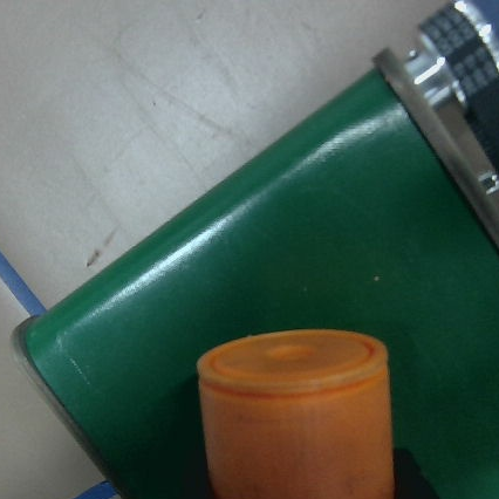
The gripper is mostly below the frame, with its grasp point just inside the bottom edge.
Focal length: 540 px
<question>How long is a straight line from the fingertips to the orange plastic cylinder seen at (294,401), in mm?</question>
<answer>49 mm.</answer>
